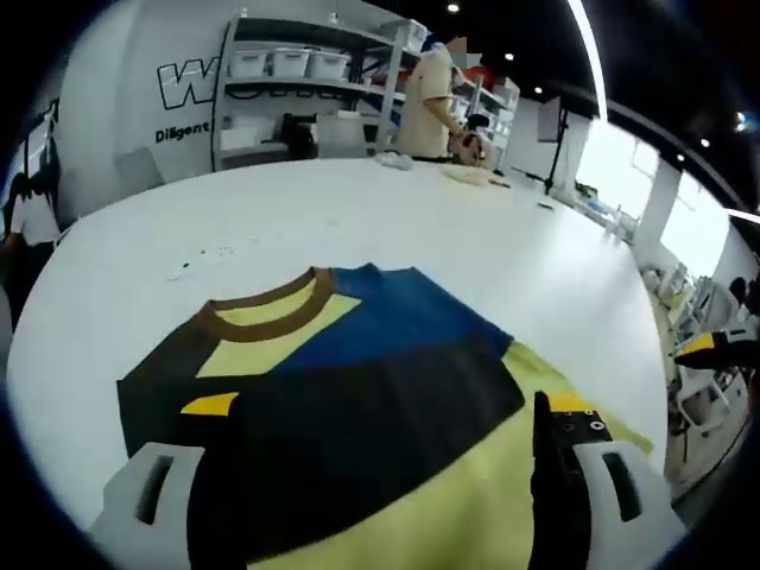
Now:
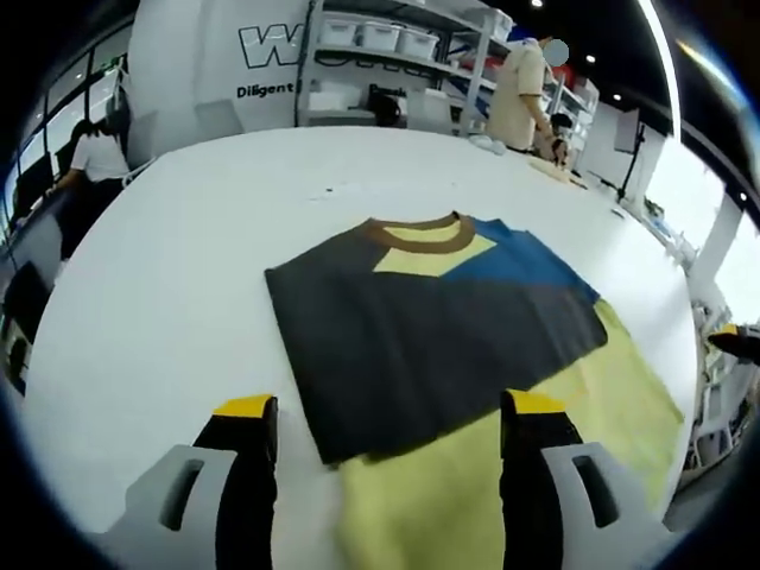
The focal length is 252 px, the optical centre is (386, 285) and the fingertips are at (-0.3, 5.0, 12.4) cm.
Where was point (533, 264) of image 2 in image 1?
[409, 318]
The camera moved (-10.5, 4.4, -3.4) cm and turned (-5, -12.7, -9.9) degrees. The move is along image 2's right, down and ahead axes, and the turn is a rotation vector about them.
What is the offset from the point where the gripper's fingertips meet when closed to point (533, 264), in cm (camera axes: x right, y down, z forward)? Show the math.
In image 1: (409, 318)
Lens distortion: too large to triangulate
Depth ≈ 26.0 cm
Right of the camera ≈ 17.4 cm
Down from the camera ≈ -2.5 cm
From the fingertips = (right, down, depth) − fingertips = (17.4, -2.5, 26.0) − (-0.3, 5.0, 12.4) = (17.7, -7.5, 13.6) cm
Between the fingers? no
